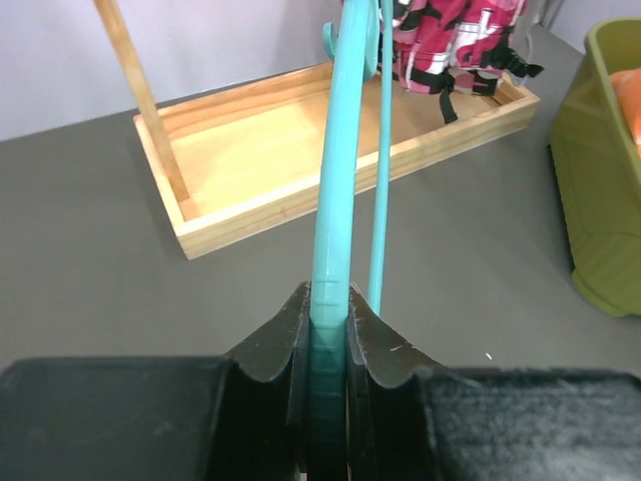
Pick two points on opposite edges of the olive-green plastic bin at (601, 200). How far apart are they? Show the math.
Actual span ≈ 35.2 cm
Opposite edges: (594, 25), (594, 306)
Span in pixels = 306 - 25 = 281 px
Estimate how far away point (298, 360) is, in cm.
8.5
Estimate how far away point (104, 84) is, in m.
0.607
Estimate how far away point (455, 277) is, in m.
0.480
